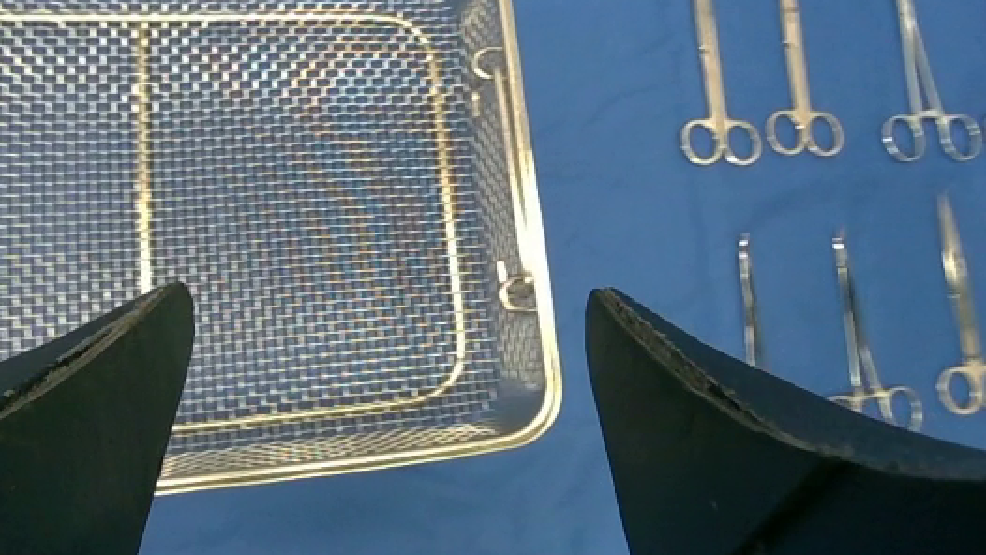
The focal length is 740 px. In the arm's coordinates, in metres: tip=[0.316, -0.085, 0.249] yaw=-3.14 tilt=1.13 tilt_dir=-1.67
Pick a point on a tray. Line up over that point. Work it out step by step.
Tray: at (89, 105)
Where the gripper would land: (311, 355)
Offset right in the picture: about -0.116 m
Offset up in the picture: about 0.119 m
Picture right, in the arm's axes = (cos(yaw), sin(yaw)) = (cos(-3.14), sin(-3.14)) = (-1.000, -0.002)
Picture up, in the arm's axes = (-sin(yaw), cos(yaw)) = (0.002, -1.000)
Move = offset right * picture right + offset up * picture up = -0.116 * (-1.000, -0.002) + 0.119 * (0.002, -1.000) = (0.116, -0.119) m
Goal = tip + move = (0.316, -0.085) + (0.116, -0.119) = (0.432, -0.204) m
Length of the move = sqrt(0.116^2 + (-0.119)^2) = 0.166 m
Already lined up (within 0.02 m)? 0.166 >= 0.02, so no
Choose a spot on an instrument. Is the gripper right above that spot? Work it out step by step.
Instrument: at (717, 124)
Where the gripper would land: (311, 355)
Offset right in the picture: about 0.235 m
Offset up in the picture: about 0.141 m
Picture right, in the arm's axes = (cos(yaw), sin(yaw)) = (cos(-3.14), sin(-3.14)) = (-1.000, -0.002)
Picture up, in the arm's axes = (-sin(yaw), cos(yaw)) = (0.002, -1.000)
Move = offset right * picture right + offset up * picture up = 0.235 * (-1.000, -0.002) + 0.141 * (0.002, -1.000) = (-0.235, -0.141) m
Goal = tip + move = (0.316, -0.085) + (-0.235, -0.141) = (0.081, -0.226) m
Length of the move = sqrt((-0.235)^2 + (-0.141)^2) = 0.274 m
Lined up (within 0.02 m)? 0.274 >= 0.02, so no
